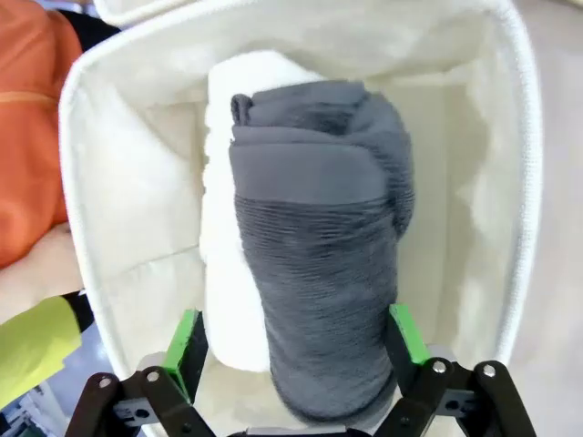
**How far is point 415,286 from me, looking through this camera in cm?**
24.5

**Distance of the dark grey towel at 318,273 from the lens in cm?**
12.6

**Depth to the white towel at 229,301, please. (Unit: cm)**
19.9

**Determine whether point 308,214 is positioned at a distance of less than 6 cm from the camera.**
No.

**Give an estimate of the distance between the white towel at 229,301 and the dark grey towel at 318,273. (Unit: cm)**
9.3

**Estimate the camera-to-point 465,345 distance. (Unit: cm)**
18.5

